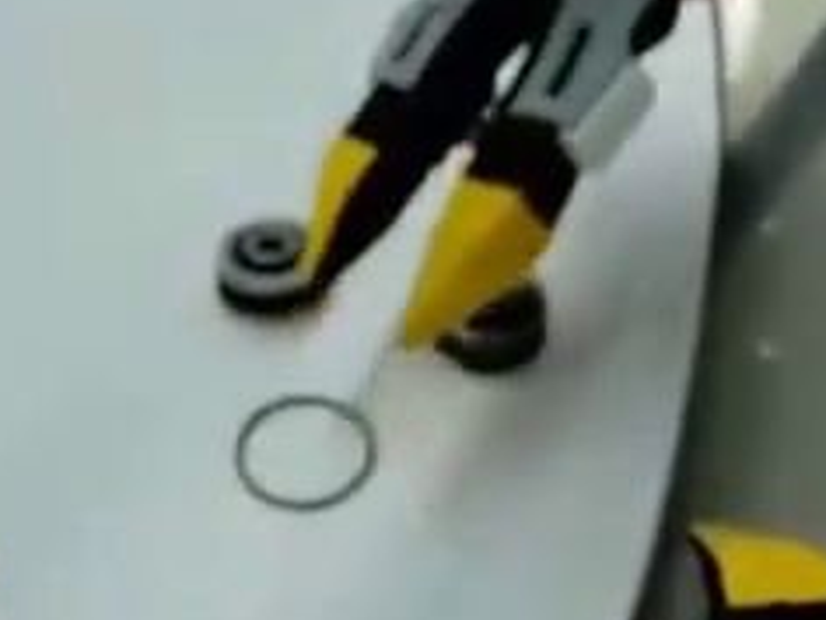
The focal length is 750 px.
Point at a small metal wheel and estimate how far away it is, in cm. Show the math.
Pixel: (498, 338)
Edges: (463, 368), (544, 306)
Apparent size = √((544 - 463)² + (368 - 306)²) = 102 px
Physical size ≈ 3.5 cm
Distance = focal length · physical size / apparent size = 750 · 3.5 / 102 = 25.7 cm
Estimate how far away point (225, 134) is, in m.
0.381
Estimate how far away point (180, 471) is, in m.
0.227
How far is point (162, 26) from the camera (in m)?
0.502
